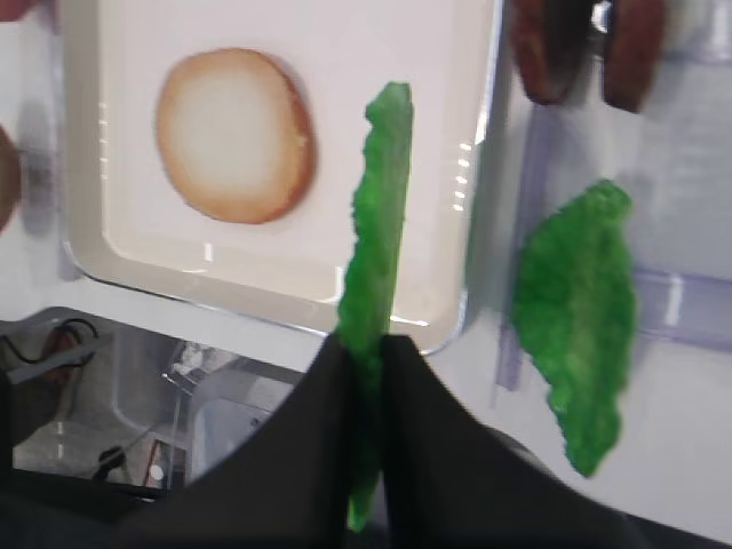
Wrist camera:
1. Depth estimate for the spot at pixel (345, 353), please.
4.2 inches from the camera.
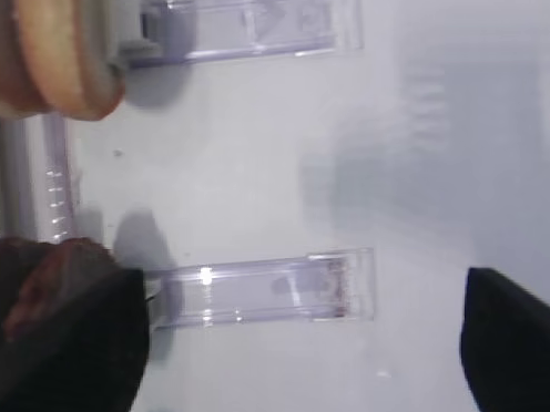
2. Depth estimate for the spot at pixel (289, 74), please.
11.5 inches from the camera.
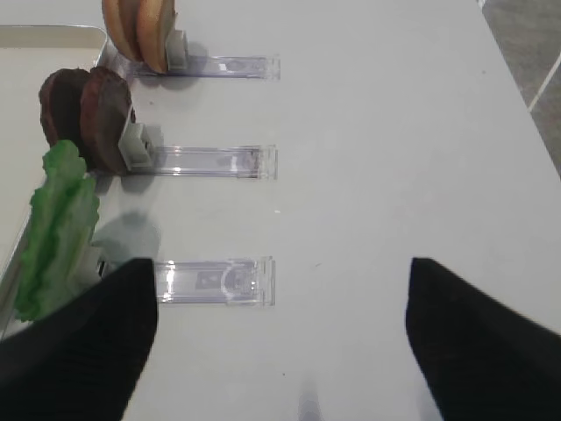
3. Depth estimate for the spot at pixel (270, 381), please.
11.8 inches from the camera.
